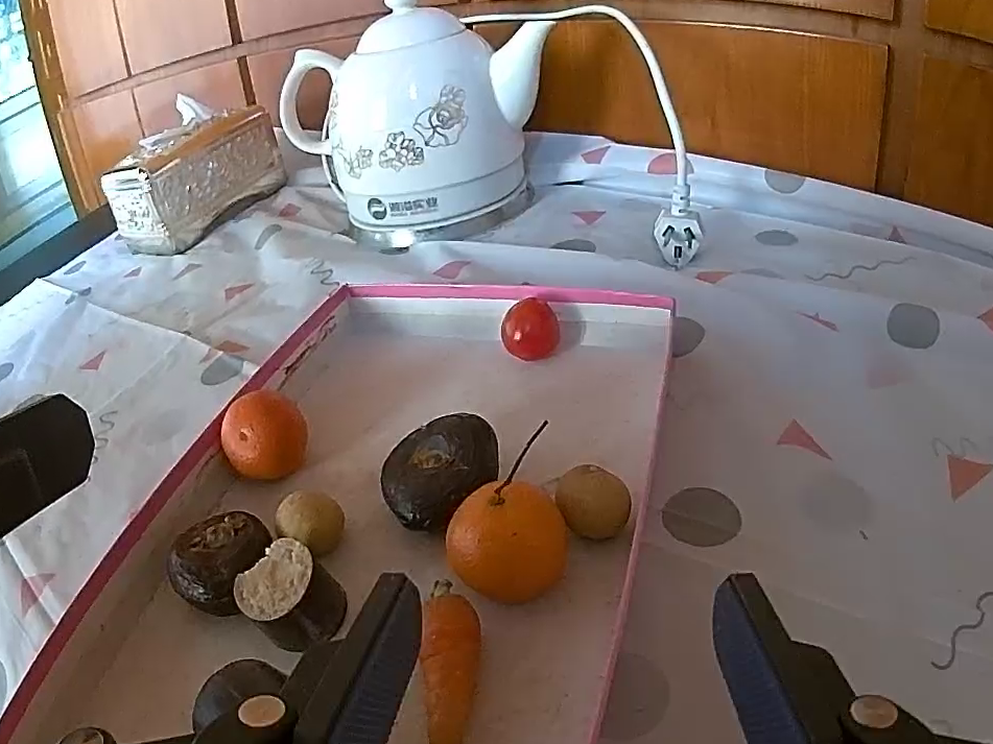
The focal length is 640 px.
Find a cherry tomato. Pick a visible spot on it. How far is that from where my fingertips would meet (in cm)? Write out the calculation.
Where the fingertips would meet: at (570, 590), depth ≈ 12.9 cm
Cherry tomato: at (530, 328), depth ≈ 30.6 cm
Forward = object depth - fingertip depth = 30.6 - 12.9 = 17.7 cm
Right of the fingertips ≈ -1.8 cm
Down from the fingertips ≈ -7.7 cm
Straight-line distance = √(forward² + right² + down²) = √(17.7² + (-1.8)² + (-7.7)²) = 19.4 cm
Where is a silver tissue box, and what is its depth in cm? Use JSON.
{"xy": [196, 187], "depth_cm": 52.0}
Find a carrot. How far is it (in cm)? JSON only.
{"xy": [450, 656], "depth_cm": 17.9}
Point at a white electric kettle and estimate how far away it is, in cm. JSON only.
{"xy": [424, 135], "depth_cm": 40.2}
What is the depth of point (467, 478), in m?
0.22
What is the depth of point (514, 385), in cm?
30.4
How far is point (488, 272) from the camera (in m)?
0.39
